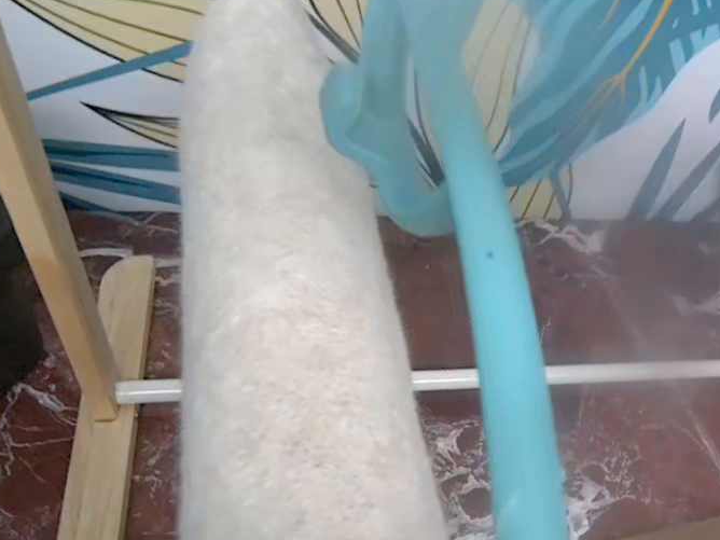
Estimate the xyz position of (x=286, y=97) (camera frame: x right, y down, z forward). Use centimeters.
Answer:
(-1.9, -4.7, 23.8)

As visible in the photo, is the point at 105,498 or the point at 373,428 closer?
the point at 373,428

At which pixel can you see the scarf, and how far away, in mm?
(301, 400), 172 mm

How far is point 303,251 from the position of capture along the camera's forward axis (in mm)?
201

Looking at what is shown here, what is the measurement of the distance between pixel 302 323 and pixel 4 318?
334 mm

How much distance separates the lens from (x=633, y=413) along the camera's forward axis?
51.2cm

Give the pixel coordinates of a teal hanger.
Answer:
(511, 357)

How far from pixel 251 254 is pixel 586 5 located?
41.6 centimetres

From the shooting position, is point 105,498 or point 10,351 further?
point 10,351

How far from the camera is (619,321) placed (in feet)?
1.868

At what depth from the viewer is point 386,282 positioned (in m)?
0.210

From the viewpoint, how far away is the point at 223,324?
0.194 metres

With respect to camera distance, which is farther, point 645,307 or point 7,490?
point 645,307

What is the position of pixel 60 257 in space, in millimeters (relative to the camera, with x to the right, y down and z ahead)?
(-134, -2, 394)

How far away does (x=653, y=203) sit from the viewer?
2.160 ft

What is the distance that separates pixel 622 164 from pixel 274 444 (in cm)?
53.7

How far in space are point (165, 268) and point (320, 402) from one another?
16.72 inches

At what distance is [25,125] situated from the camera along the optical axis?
1.162 ft

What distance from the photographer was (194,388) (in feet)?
0.636
